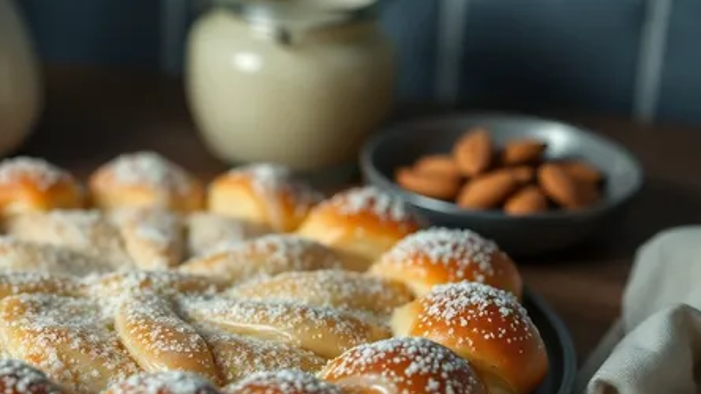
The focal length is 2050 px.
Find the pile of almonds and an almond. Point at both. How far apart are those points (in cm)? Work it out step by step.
Pile of almonds: at (502, 177), depth: about 92.2 cm
Almond: at (430, 183), depth: about 93.5 cm
Gap in the image plane: about 3.1 cm
Depth gap = 93.5 - 92.2 = 1.3 cm
Total distance = sqrt(gap in the image plane^2 + depth gap^2) = sqrt(3.1^2 + 1.3^2) = 3.4 cm
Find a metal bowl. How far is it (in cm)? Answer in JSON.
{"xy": [502, 224], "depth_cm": 89.8}
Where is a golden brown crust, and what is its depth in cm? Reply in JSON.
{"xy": [155, 345], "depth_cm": 73.2}
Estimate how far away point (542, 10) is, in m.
1.115
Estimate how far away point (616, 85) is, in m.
1.132
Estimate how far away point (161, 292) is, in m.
0.786
